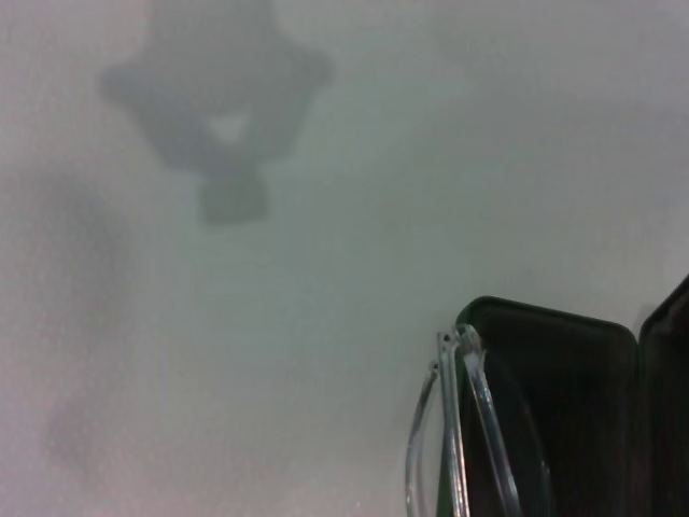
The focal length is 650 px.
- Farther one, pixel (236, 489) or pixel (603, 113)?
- Probably pixel (603, 113).
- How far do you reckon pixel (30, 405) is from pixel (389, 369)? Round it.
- The distance is about 13 centimetres.
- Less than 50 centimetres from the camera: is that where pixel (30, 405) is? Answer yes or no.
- Yes
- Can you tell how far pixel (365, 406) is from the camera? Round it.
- Estimated at 24 centimetres.
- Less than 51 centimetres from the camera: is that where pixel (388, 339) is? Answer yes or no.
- Yes
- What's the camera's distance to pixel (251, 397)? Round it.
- About 23 centimetres from the camera.
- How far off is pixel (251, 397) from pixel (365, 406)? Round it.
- Around 4 centimetres.
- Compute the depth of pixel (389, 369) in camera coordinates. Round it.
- I'd estimate 25 centimetres.
